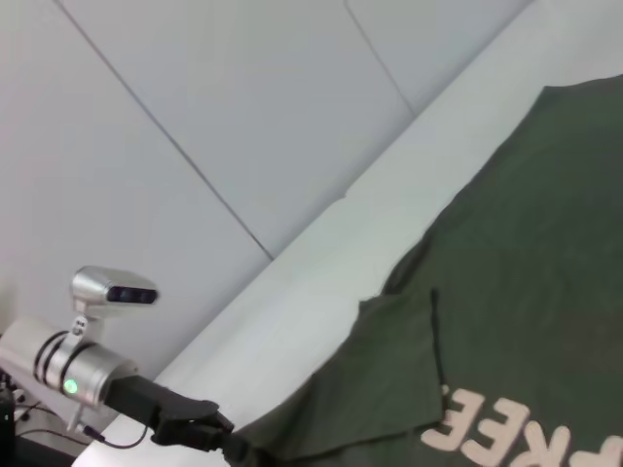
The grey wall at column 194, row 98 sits 0.93 m from the camera.
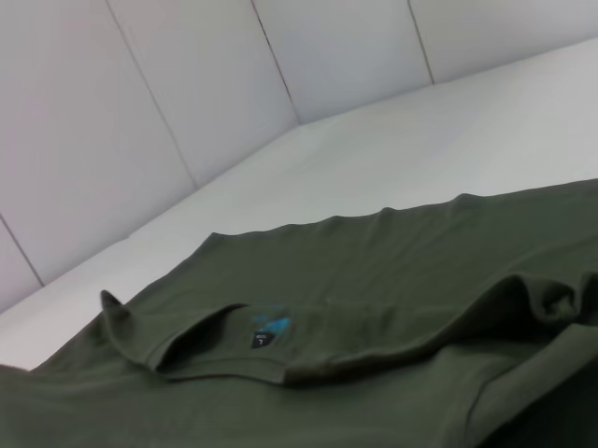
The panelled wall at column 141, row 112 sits 1.13 m from the camera.
